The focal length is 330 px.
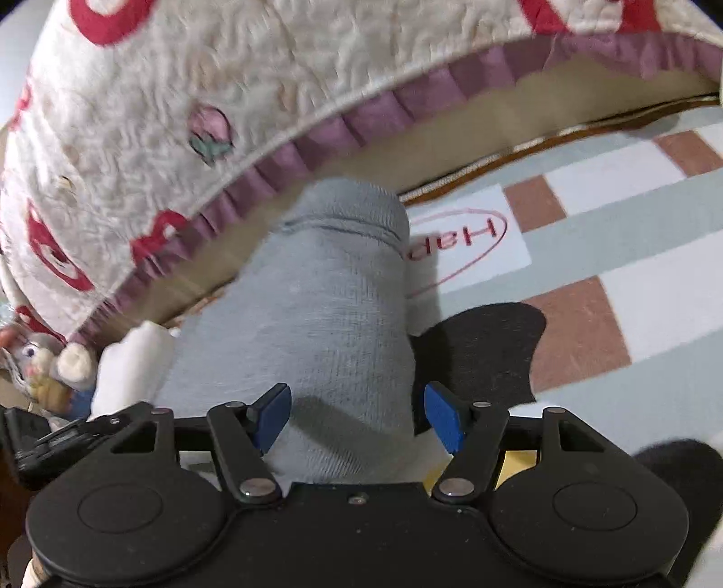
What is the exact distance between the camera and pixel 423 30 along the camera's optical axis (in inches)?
8.58

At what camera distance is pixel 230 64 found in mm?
248

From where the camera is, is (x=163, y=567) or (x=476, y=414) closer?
(x=163, y=567)

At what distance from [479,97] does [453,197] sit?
111mm

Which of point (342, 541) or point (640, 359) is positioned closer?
point (342, 541)

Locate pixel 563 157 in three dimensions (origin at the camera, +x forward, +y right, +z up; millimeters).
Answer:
(264, 206, 157)

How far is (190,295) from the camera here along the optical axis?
0.579 m

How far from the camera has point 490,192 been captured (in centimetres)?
30.1

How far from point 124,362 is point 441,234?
0.514 meters

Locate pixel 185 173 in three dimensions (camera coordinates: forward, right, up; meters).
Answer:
(0.362, -0.213, 0.178)

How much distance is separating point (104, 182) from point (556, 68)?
57.6 cm

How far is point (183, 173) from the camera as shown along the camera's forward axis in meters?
0.362

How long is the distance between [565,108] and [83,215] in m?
0.688

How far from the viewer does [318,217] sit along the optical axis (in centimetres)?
22.9

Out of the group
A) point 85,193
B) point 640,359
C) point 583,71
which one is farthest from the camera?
point 85,193

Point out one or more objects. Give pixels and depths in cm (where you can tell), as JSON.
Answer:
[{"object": "dark cloth", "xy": [488, 353], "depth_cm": 22.4}, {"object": "stuffed toy", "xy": [40, 367]}]

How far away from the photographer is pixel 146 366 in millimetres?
473

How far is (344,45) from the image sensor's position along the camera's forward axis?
0.776 ft
